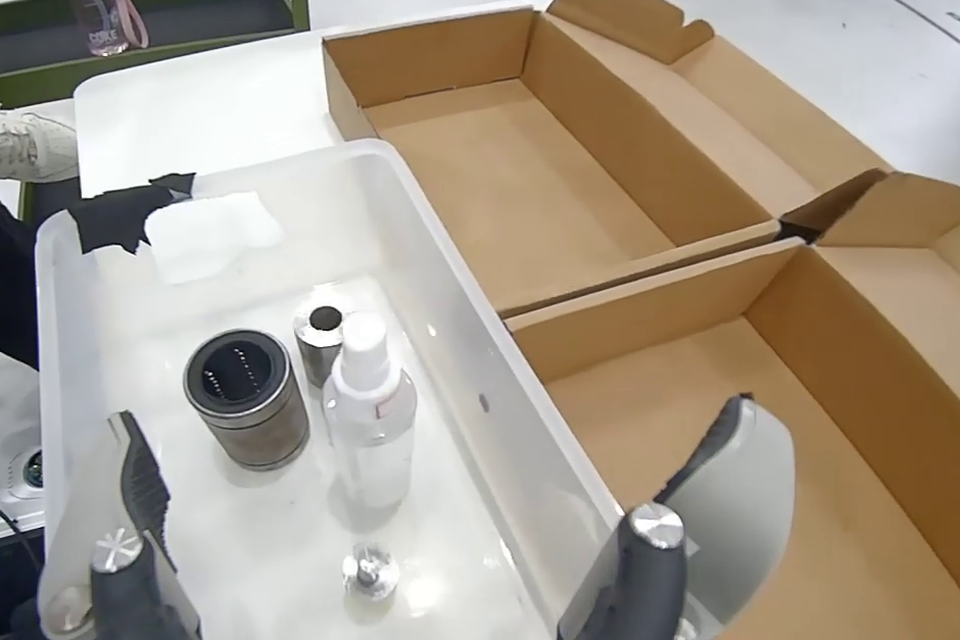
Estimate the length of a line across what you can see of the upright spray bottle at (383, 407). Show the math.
Real span ≈ 3.6 cm
Endpoints: (325, 421), (416, 400)
Apparent span = √((416 − 325)² + (421 − 400)²) = 93 px
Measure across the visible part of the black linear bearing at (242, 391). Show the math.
Real span ≈ 7.8 cm
Endpoints: (223, 334), (268, 469)
Apparent span = √((268 − 223)² + (469 − 334)²) = 142 px
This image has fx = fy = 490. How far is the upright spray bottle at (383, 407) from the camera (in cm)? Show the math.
Depth = focal length × real span ÷ apparent span = 490 × 3.6 ÷ 93 = 19.0 cm
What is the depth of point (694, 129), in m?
0.36
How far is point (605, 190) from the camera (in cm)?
40.5
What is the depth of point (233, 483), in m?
0.28
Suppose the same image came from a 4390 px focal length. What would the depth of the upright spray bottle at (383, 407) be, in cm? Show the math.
Depth = focal length × real span ÷ apparent span = 4390 × 3.6 ÷ 93 = 169.9 cm
